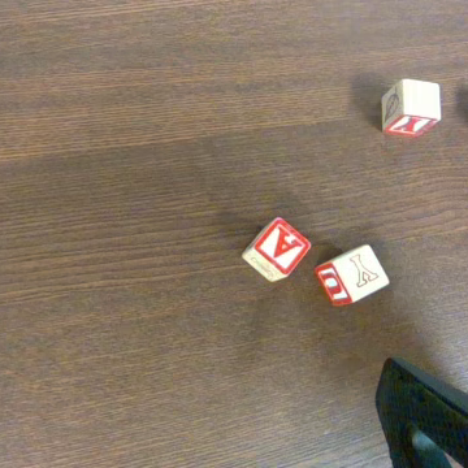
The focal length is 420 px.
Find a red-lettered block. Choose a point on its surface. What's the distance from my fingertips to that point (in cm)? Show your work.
Where the fingertips would meet: at (169, 384), depth ≈ 9.5 cm
Red-lettered block: at (278, 247), depth ≈ 28.0 cm
Forward = object depth − fingertip depth = 28.0 − 9.5 = 18.5 cm
Right of the fingertips ≈ 7.0 cm
Down from the fingertips ≈ -2.5 cm
Total distance = √(forward² + right² + down²) = √(18.5² + 7.0² + (-2.5)²) = 19.9 cm
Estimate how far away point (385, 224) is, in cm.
32.6
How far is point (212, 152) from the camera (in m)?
0.327
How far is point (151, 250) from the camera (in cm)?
30.4
